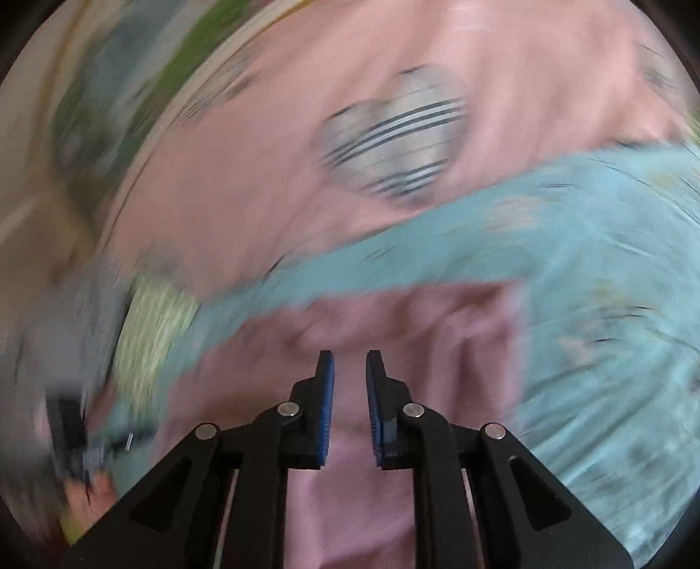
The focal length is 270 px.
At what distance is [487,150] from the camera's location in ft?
0.89

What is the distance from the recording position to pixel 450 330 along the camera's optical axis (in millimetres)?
193

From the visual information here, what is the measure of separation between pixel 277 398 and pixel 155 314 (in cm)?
50.6

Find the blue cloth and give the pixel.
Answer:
[613,306]

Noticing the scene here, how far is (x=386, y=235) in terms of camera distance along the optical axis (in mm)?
344

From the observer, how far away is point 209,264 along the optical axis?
0.47 meters

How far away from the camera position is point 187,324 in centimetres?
55.4

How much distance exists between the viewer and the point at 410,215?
0.35 metres

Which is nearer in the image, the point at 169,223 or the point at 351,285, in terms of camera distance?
the point at 351,285

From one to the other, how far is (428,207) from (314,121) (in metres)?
0.19

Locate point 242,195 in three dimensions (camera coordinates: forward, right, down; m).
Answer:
(0.366, -0.158, -0.140)

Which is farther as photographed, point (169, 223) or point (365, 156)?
point (169, 223)

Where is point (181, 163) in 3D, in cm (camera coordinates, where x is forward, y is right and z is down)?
(34.8, -27.6, -20.8)

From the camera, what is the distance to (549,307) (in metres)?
0.16

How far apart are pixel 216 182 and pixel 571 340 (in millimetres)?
467

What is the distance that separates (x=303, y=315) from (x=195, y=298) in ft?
1.32

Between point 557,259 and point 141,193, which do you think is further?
point 141,193

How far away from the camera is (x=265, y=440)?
61 millimetres
